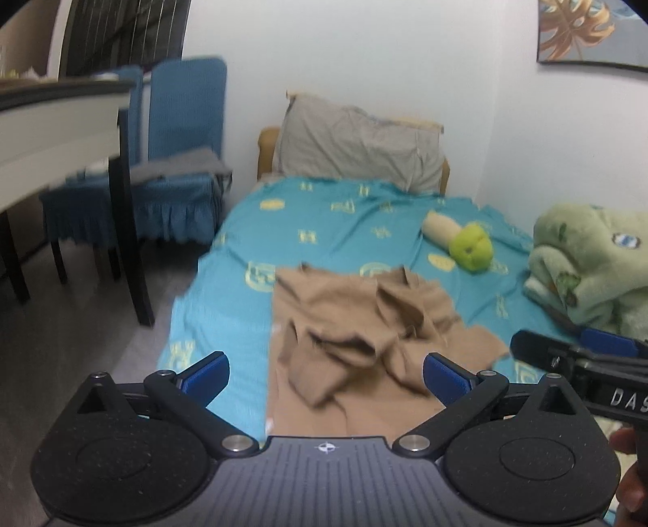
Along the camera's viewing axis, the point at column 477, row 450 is 5.2 cm out.
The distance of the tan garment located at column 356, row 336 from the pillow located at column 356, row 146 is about 97.8 cm.
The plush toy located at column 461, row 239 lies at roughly 65.3 cm from the camera.
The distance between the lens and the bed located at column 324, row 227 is 71.5 cm.
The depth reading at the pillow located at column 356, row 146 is 107.0 cm.
